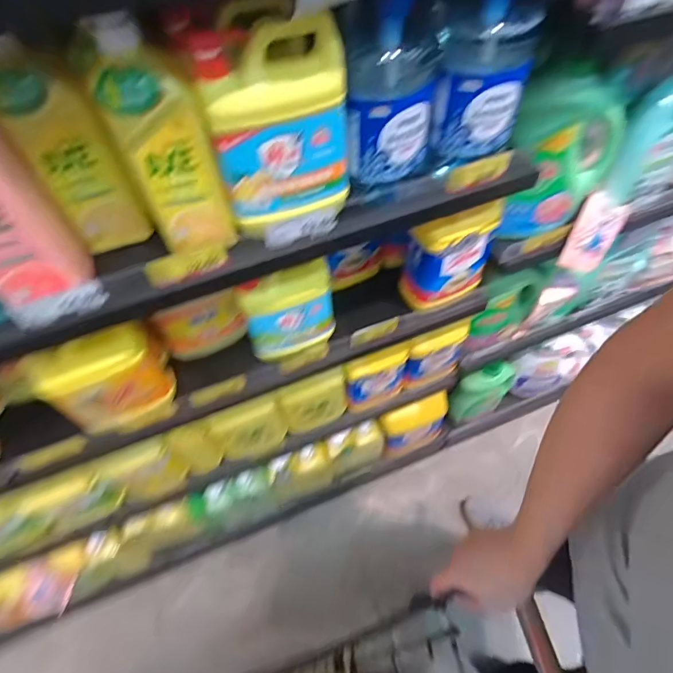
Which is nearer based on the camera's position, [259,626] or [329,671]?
[329,671]

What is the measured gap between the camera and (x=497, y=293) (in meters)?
0.913

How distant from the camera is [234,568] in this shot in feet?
4.315

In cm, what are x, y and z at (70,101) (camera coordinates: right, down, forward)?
(-26.2, -23.1, 42.2)

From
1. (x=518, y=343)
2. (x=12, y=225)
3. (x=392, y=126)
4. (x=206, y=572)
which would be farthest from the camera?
(x=206, y=572)

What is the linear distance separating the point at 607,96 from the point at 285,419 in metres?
0.828

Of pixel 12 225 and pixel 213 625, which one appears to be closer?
pixel 12 225

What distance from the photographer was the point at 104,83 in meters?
0.378

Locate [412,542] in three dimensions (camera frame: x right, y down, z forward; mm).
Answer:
(246, 669, 1392)

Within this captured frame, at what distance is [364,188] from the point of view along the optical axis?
1.837 ft

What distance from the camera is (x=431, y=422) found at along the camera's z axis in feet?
4.209

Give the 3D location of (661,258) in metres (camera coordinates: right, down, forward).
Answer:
(0.898, -0.214, 1.184)

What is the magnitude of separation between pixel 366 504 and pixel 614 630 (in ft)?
3.540

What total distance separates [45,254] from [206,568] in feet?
3.820

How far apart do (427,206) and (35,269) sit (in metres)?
0.484

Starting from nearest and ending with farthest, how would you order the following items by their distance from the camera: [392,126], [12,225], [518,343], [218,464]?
[12,225]
[392,126]
[218,464]
[518,343]

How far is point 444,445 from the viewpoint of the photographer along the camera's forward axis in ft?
4.821

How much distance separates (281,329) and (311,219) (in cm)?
23.8

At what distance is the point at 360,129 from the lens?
1.652 feet

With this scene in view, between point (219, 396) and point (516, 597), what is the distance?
0.536m

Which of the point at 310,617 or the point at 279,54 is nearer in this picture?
the point at 279,54

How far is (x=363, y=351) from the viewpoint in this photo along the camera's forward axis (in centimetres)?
83.2

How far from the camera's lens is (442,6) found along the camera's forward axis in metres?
0.528
